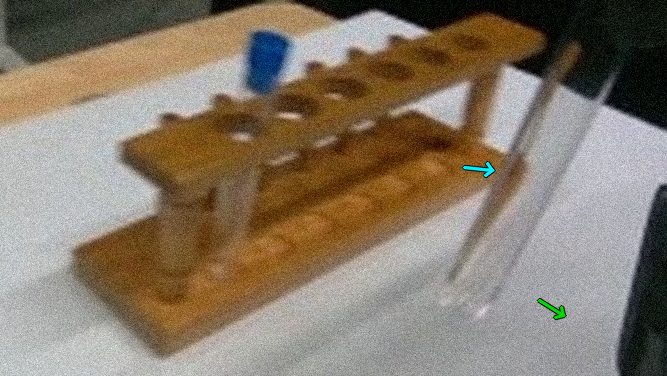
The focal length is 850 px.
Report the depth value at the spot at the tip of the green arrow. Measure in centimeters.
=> 40.5 cm.
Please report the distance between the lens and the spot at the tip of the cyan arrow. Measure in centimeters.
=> 47.9 cm.
